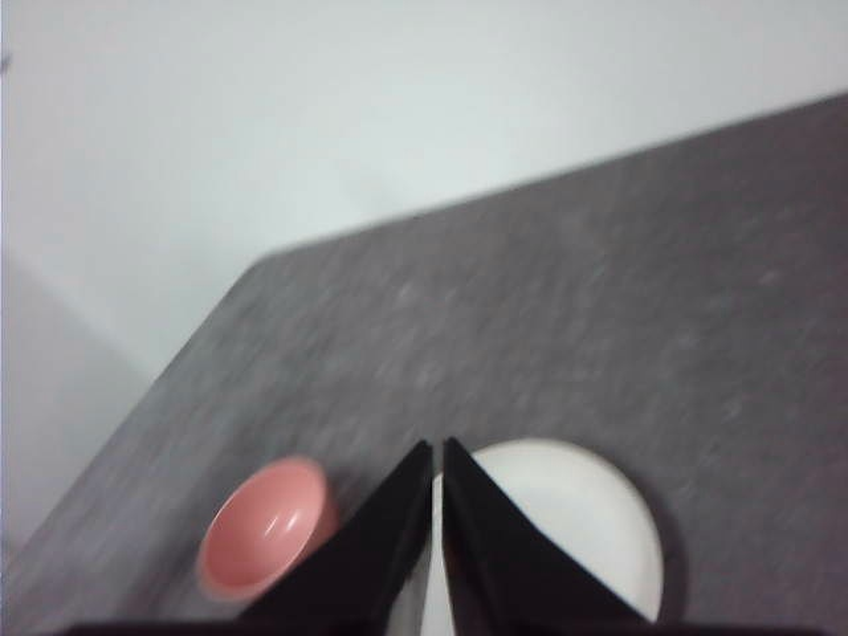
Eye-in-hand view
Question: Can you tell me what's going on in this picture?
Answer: A slightly blurry, tilted view shows a dark gripper in front of a white plate and a pink cup-like container on a mottled grey surface, with a pale plain wall behind.

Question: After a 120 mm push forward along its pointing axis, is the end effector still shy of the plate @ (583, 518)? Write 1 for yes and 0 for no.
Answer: 1

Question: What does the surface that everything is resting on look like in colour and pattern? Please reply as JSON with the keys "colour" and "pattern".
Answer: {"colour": "dark grey", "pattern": "mottled"}

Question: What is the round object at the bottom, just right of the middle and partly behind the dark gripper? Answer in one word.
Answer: Plate

